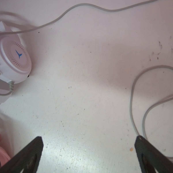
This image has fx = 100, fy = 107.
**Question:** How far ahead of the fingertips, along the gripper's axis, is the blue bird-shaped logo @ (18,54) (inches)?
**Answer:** The approach-axis offset between the TCP and the blue bird-shaped logo @ (18,54) is 6 inches.

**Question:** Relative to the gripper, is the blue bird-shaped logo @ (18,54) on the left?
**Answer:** Yes.

